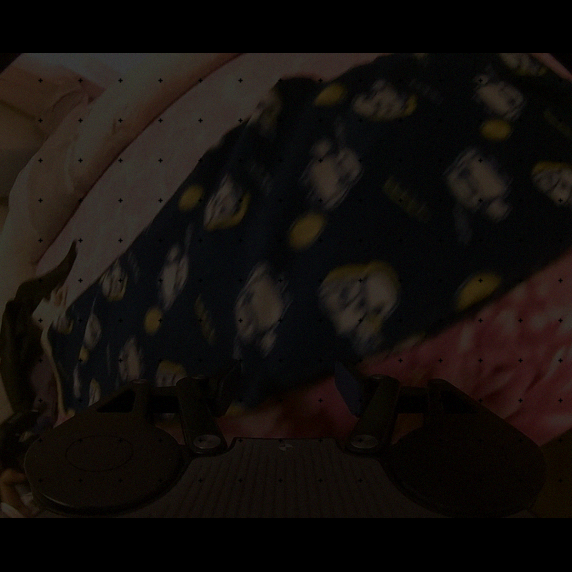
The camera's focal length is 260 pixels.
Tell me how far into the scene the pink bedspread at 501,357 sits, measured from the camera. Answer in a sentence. The pink bedspread at 501,357 appears at a camera distance of 10.8 centimeters.
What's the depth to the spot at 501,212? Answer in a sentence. The distance between the lens and the spot at 501,212 is 12.1 centimeters.
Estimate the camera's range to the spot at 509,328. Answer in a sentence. The depth at the spot at 509,328 is 10.9 centimeters.
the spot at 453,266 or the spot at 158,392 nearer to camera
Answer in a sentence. For the spot at 453,266 versus the spot at 158,392, closer to the camera is the spot at 158,392.
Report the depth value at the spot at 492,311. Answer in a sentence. The distance from the camera to the spot at 492,311 comes out to 11.7 centimeters.
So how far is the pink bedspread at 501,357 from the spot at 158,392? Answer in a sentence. distance from the pink bedspread at 501,357 to the spot at 158,392 is roughly 16.6 centimeters
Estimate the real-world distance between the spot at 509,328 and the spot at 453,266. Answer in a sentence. A string stretched from the spot at 509,328 to the spot at 453,266 would measure 5.1 centimeters.
